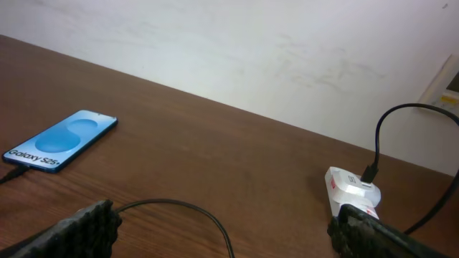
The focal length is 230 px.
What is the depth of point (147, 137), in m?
0.423
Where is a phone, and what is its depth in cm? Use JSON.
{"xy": [51, 149], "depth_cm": 32.7}
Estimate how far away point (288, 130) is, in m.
0.596
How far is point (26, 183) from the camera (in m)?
0.281
